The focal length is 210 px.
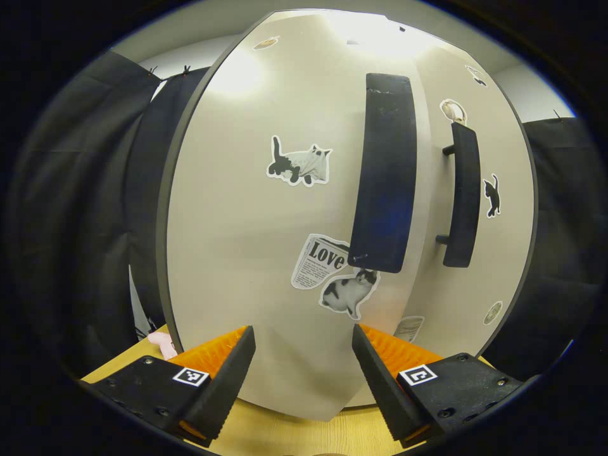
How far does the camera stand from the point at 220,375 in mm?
67

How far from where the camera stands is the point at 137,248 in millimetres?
639

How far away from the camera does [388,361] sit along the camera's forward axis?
7.9 centimetres

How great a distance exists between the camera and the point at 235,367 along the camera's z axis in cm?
8.6

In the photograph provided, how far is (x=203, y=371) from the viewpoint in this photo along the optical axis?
6.7 cm

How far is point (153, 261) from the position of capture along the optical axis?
2.236ft

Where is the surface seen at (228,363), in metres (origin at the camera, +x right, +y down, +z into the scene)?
(-0.041, 0.082, 0.080)

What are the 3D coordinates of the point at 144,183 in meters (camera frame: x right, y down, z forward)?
(-0.657, -0.214, 0.628)

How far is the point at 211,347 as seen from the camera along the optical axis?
9.4 cm

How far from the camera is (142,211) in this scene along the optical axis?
637 mm

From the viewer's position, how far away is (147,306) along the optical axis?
0.661m
